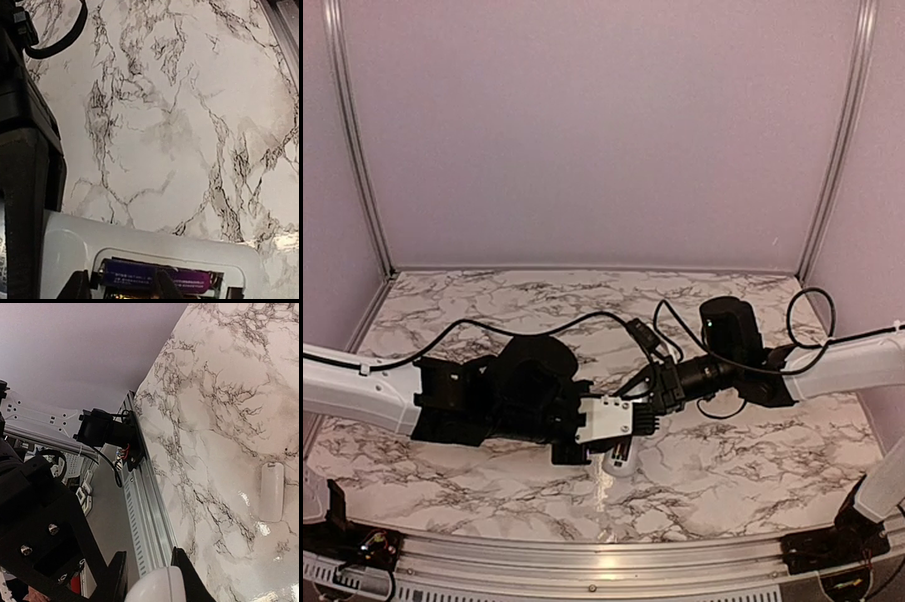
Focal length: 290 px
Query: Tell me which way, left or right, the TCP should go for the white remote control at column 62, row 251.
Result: left
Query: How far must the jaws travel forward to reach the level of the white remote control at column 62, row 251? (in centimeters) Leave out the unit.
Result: 1.1
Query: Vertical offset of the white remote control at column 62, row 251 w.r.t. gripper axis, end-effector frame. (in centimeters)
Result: 0.4 up
